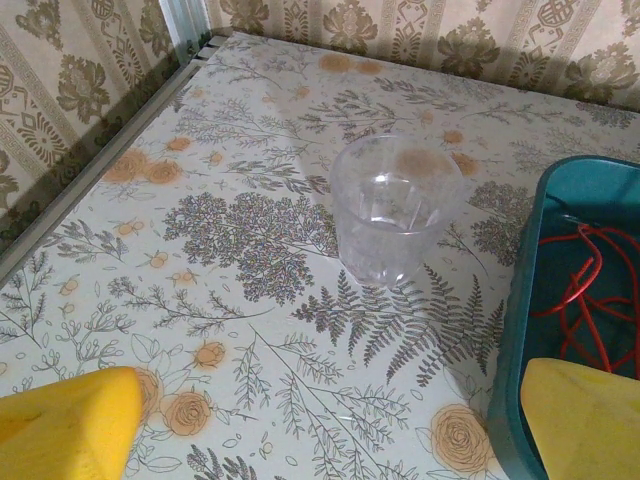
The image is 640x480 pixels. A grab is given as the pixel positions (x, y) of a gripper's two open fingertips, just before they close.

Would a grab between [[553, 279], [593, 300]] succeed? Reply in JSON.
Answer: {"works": true}

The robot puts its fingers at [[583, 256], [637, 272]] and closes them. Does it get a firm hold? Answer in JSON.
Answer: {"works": false, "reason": "finger_hits_object"}

